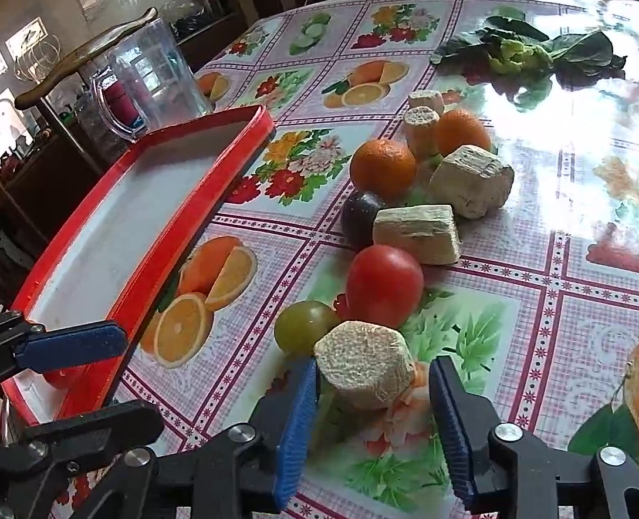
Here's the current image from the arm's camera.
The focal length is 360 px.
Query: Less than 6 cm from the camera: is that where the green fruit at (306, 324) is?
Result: No.
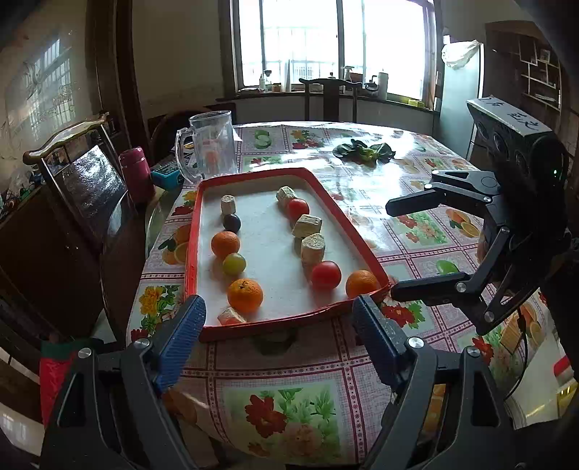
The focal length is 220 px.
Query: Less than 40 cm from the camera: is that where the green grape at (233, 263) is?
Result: Yes.
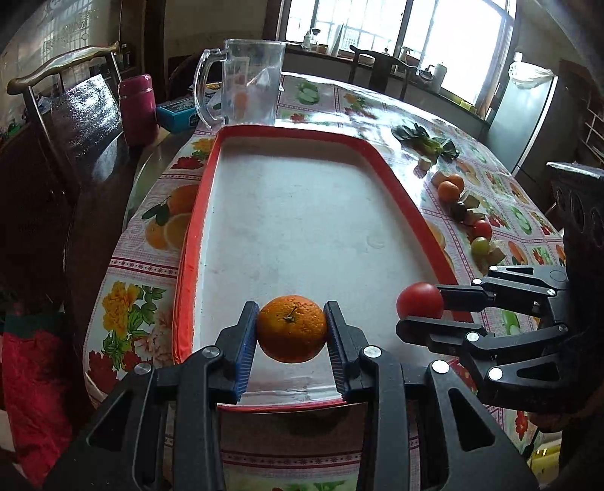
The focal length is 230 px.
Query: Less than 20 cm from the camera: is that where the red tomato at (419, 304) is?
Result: Yes.
